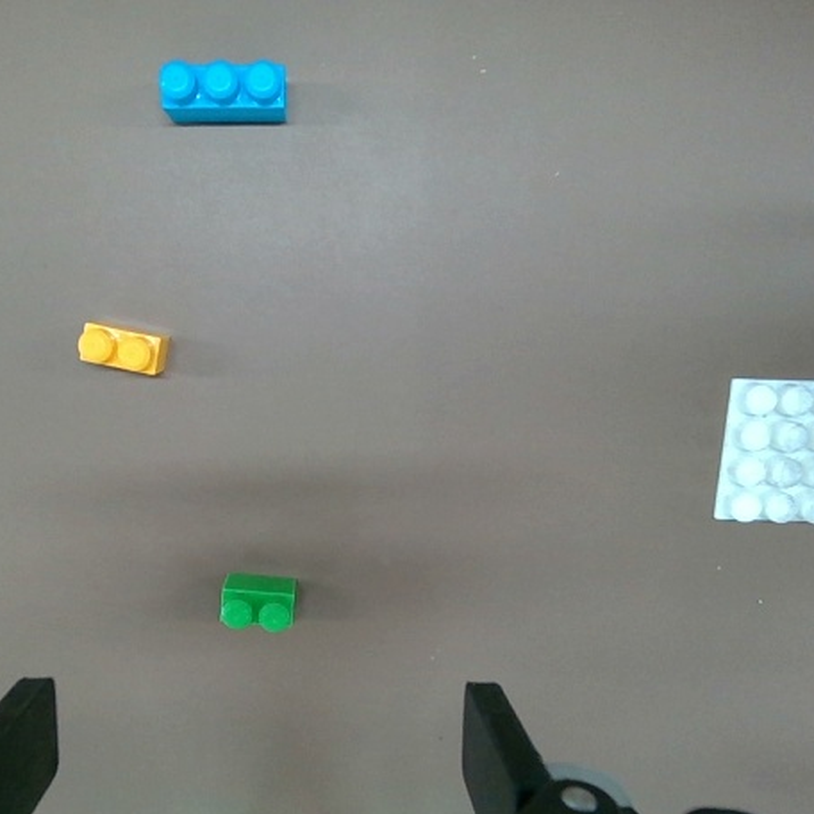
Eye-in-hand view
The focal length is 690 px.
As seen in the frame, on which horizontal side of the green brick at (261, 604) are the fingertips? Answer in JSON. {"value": "right"}
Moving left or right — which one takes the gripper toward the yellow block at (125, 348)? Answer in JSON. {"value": "left"}
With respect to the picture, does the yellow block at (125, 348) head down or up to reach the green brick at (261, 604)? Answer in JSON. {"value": "down"}
